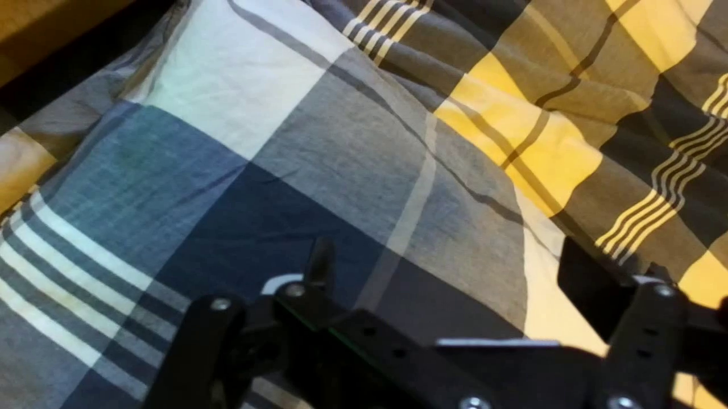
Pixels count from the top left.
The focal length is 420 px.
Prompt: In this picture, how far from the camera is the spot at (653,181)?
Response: 400 mm

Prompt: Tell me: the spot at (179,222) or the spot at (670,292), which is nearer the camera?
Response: The spot at (670,292)

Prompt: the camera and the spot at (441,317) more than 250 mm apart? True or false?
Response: False

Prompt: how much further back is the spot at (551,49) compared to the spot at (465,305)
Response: 178 mm

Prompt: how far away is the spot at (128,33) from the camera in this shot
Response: 292 mm

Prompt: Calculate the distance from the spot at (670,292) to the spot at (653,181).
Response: 349 mm

